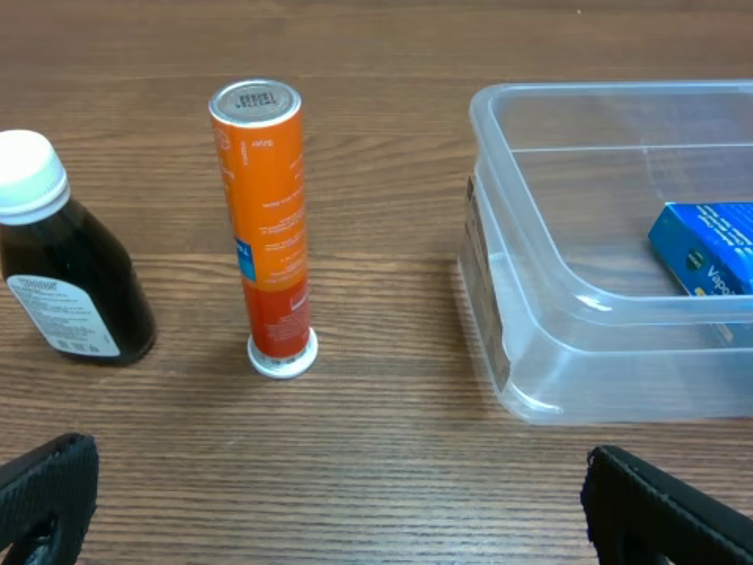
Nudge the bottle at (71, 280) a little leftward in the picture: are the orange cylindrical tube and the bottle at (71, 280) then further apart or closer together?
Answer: further apart
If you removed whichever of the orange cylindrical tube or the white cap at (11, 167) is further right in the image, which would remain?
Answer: the white cap
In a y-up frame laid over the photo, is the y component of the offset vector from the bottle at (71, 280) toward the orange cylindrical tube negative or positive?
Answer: positive
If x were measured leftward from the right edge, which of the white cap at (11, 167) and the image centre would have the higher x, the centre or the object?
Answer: the object
